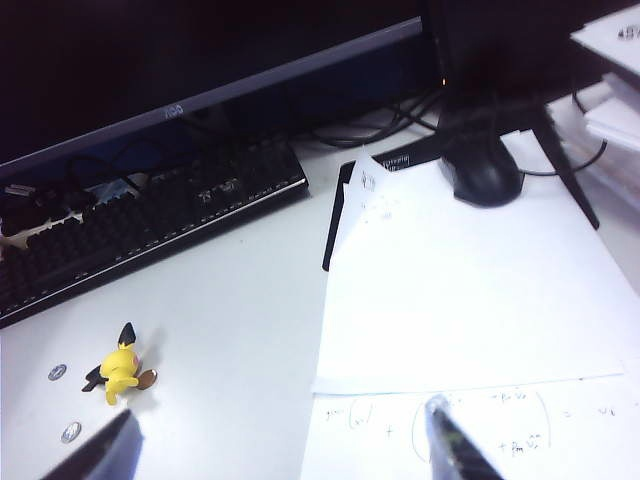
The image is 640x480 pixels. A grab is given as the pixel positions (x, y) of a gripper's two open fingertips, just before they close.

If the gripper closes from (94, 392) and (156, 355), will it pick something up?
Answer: Yes

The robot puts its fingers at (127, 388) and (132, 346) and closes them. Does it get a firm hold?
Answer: No

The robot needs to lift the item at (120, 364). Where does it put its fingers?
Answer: [[98, 379], [151, 351]]

